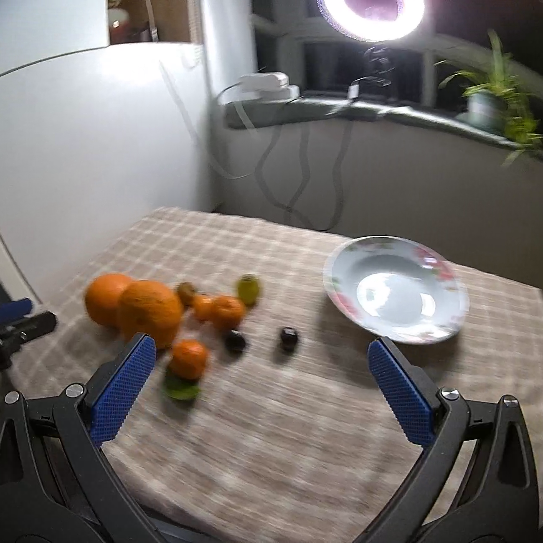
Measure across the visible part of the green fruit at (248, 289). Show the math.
Physical size ≈ 3.7 cm
Opposite edges: (248, 274), (248, 306)
Size in the image = 306 - 274 = 32 px
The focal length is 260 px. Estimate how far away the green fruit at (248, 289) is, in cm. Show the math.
Distance from the camera = focal length × physical size / size in the image = 260 × 3.7 / 32 = 30.1 cm
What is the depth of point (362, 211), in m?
0.640
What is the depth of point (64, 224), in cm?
36.1
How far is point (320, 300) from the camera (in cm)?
30.0
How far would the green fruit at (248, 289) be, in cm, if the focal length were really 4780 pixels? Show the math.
Distance from the camera = focal length × physical size / size in the image = 4780 × 3.7 / 32 = 552.7 cm
